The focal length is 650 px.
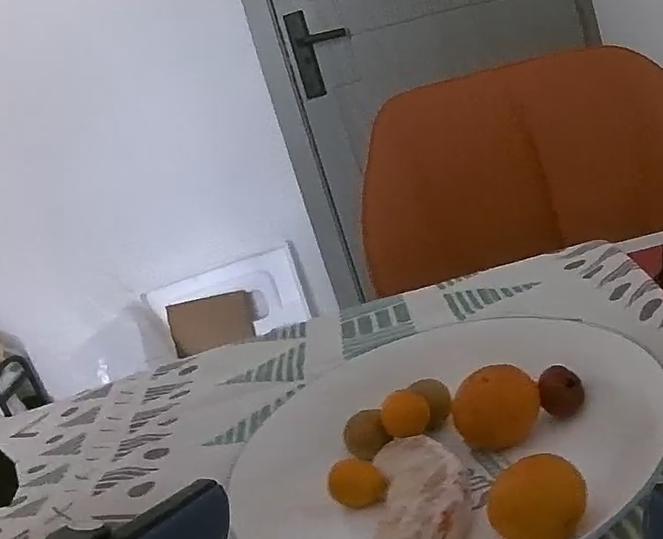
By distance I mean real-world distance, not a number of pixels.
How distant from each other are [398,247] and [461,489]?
0.496 m

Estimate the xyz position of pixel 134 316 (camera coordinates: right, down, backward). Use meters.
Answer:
(-0.550, 0.120, -1.758)

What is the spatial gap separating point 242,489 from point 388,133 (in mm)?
573

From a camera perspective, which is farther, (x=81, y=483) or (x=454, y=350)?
(x=81, y=483)

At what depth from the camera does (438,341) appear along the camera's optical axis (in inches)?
14.76

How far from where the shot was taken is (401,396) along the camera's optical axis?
326 mm

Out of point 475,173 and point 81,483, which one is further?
point 475,173

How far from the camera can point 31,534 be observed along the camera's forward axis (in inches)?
14.43

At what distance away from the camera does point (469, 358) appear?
1.184ft

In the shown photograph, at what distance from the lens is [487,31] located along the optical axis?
1629 millimetres

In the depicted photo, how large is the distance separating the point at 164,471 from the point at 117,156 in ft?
5.023

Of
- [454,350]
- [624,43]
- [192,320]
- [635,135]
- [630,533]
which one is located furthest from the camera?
[192,320]

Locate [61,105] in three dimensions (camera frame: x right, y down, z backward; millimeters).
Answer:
(-789, -481, -1737)

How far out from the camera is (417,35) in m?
1.642

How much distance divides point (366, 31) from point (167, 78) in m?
0.551

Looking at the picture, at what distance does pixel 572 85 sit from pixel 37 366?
181.1 cm

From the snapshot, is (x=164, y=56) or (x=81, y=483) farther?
(x=164, y=56)

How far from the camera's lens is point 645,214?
2.440 ft

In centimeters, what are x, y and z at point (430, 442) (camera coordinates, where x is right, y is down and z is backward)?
(4.6, 8.2, -30.1)

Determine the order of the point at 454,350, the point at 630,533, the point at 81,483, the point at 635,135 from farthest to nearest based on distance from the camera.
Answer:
1. the point at 635,135
2. the point at 81,483
3. the point at 454,350
4. the point at 630,533

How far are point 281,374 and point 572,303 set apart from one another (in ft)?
0.720

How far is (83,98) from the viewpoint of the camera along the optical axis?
5.672ft

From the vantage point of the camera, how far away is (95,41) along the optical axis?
1683mm
